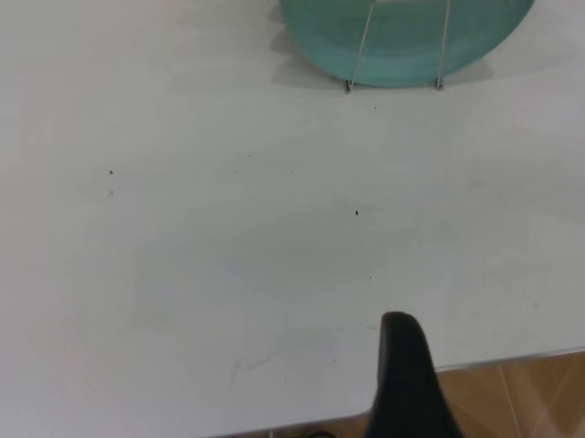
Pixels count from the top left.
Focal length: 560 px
The range from the camera to point (149, 165) is 51.2 cm.
The range from the camera to point (255, 398) is 43.1 cm.
The range from the camera to point (507, 191) is 49.2 cm.
The range from the camera to point (452, 91) is 53.4 cm.
The range from the camera to point (79, 73) is 55.4 cm.
The range from the camera to point (127, 194) is 50.0 cm.
The estimated distance from point (149, 165) to point (127, 194) is 3.4 cm.
